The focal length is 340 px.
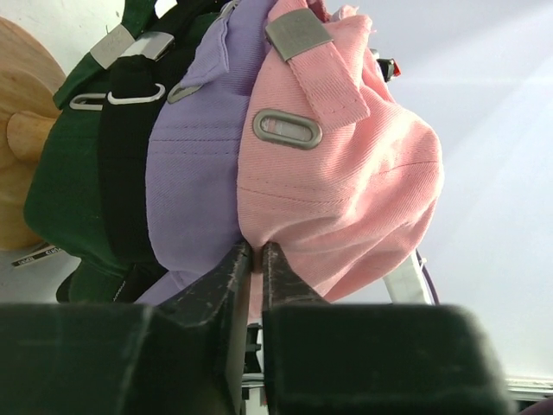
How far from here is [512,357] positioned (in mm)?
956

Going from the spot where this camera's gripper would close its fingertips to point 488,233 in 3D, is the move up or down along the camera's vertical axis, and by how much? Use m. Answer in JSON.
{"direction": "down", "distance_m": 0.044}

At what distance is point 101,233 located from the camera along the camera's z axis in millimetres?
154

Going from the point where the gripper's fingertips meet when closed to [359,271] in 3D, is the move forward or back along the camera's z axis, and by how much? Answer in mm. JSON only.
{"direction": "forward", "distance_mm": 31}

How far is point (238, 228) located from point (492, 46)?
904 mm

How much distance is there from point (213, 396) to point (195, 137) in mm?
93

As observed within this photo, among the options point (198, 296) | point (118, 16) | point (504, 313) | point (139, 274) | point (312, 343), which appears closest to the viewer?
point (312, 343)

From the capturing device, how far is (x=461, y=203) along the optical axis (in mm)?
866

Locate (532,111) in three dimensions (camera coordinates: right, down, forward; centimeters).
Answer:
(62.4, -23.6, 79.6)

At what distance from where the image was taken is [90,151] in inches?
5.87

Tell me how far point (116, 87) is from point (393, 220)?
0.434 ft

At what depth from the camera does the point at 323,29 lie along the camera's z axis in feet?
0.391

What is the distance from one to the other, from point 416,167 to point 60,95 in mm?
174

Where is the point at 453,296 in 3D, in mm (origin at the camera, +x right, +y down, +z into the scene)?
(509, 239, 935)

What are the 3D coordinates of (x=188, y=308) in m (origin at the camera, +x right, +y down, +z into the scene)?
(-0.018, 0.022, 0.075)

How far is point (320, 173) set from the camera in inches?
4.82

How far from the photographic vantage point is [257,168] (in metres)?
0.126

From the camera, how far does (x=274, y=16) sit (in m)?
0.126

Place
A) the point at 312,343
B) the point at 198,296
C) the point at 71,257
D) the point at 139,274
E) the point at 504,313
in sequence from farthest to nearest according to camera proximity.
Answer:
the point at 504,313 → the point at 71,257 → the point at 139,274 → the point at 198,296 → the point at 312,343

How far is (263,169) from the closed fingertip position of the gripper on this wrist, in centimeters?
4.0

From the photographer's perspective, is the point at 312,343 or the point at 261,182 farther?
the point at 261,182

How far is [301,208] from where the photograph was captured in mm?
128

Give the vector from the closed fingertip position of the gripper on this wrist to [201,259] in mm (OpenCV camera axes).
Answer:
(-25, 5, 2)

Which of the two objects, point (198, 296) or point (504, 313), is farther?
point (504, 313)

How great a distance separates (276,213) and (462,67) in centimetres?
86.4

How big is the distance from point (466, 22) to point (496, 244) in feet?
1.817

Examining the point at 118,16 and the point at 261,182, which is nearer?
the point at 261,182
